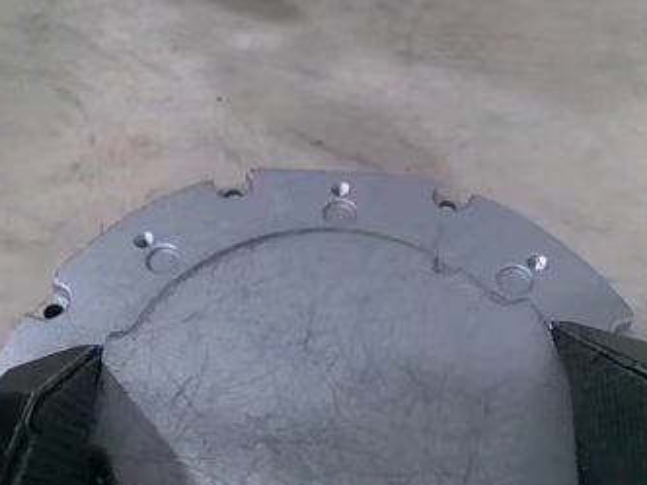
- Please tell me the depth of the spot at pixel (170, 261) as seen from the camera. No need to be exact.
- 107 mm.
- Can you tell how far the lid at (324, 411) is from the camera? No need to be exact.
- 94 mm.
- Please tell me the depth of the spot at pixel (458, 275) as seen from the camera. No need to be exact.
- 106 mm.
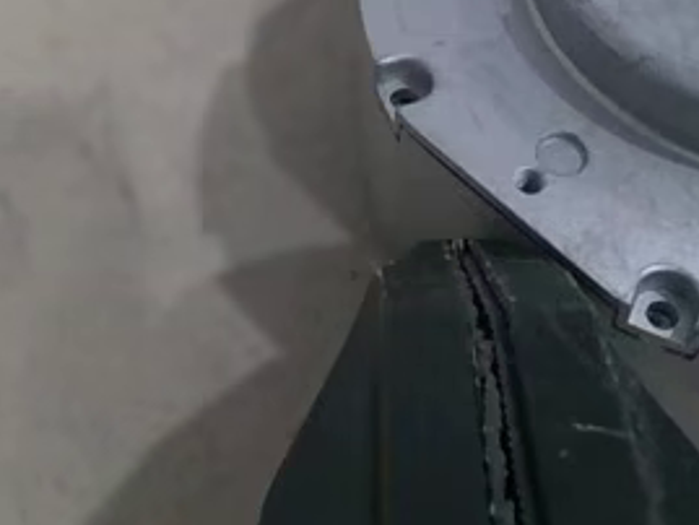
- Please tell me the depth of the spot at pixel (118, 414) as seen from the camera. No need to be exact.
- 111 mm.
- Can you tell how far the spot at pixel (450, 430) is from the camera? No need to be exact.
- 67 mm.
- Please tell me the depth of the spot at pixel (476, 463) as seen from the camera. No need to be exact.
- 65 mm.
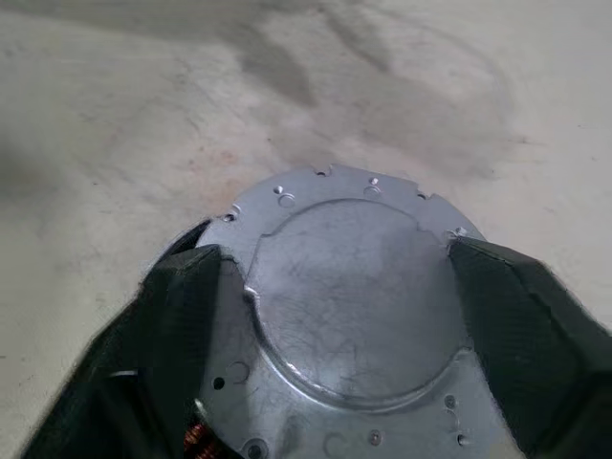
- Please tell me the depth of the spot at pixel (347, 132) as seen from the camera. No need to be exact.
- 181 mm.
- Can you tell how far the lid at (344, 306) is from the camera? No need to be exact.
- 94 mm.
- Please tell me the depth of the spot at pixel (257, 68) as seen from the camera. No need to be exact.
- 196 mm.
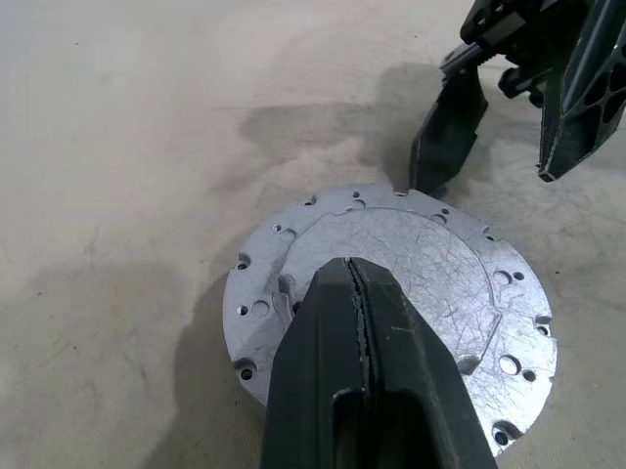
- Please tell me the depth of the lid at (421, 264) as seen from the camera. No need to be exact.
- 110 mm.
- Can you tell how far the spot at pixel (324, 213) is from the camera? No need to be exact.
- 126 mm.
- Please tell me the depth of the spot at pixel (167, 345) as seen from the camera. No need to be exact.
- 127 mm.
